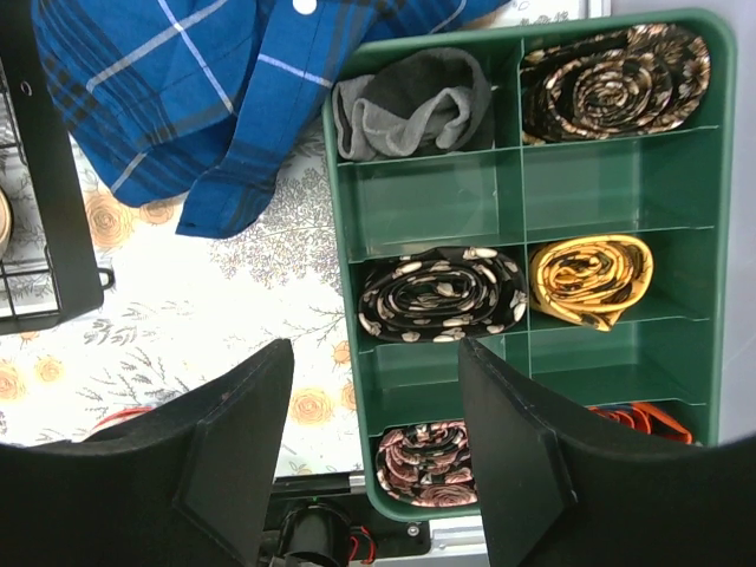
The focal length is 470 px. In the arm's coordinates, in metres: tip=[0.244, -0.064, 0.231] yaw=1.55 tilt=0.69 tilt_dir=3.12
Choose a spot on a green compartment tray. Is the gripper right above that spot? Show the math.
Green compartment tray: pixel (657, 188)
Going straight down, the gripper lands at: (377, 275)
Error right in the image ≈ 0.201 m
Error up in the image ≈ 0.058 m
Image right, in the arm's axes = (cos(yaw), sin(yaw)) = (cos(1.55), sin(1.55)) = (0.021, 1.000)
Image up, in the arm's axes = (-sin(yaw), cos(yaw)) = (-1.000, 0.021)
Move = error right · image right + error up · image up = 0.201 · (0.021, 1.000) + 0.058 · (-1.000, 0.021) = (-0.054, 0.202) m
Goal = tip + move = (0.244, -0.064) + (-0.054, 0.202) = (0.190, 0.138) m
Length of the move = √((-0.054)² + 0.202²) = 0.209 m
Lined up (within 0.02 m)? 0.209 ≥ 0.02, so no
